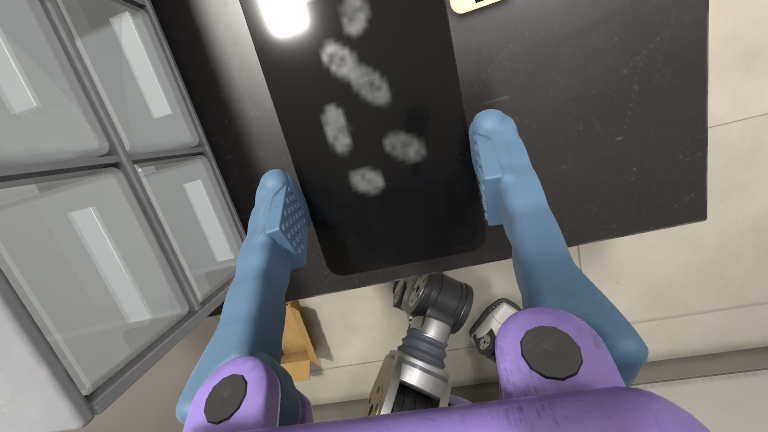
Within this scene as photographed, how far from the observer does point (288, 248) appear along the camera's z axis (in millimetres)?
112

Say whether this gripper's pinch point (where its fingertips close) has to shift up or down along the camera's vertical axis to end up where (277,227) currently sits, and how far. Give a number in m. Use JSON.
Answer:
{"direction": "down", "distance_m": 0.024}

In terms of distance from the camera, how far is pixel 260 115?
261 millimetres

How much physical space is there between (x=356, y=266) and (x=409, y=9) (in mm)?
110

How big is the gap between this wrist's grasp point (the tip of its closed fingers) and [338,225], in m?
0.033

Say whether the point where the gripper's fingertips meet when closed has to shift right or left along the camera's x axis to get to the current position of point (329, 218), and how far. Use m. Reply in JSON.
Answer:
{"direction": "left", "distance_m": 0.025}

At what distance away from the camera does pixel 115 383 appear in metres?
0.159

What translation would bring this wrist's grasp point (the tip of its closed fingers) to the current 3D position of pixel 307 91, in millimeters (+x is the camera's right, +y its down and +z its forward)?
(-31, -32, -8)

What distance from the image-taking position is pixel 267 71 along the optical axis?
125 mm

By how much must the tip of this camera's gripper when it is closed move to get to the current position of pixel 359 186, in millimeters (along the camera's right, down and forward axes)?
(-10, 7, 0)

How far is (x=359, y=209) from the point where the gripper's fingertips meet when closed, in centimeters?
2.0

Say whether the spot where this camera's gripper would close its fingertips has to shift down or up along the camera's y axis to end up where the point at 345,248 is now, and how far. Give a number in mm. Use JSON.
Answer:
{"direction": "down", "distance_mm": 35}

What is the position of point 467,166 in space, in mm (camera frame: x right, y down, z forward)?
(35, -21, 128)

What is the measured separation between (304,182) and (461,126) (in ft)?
0.237

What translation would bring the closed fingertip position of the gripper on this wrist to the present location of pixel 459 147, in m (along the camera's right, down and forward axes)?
(0.032, -0.009, -0.008)

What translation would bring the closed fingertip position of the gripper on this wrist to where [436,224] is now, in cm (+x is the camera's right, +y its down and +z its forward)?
(2.4, 2.4, 0.2)

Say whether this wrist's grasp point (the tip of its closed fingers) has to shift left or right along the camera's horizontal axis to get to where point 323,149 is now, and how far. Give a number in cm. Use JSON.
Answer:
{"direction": "left", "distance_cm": 2.6}

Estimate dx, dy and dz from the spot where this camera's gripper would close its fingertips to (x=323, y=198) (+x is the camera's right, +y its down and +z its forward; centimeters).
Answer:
(-2.7, 1.2, 0.4)

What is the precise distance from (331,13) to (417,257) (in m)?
0.107

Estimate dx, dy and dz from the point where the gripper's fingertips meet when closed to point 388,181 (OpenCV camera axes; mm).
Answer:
(2, 5, -1)
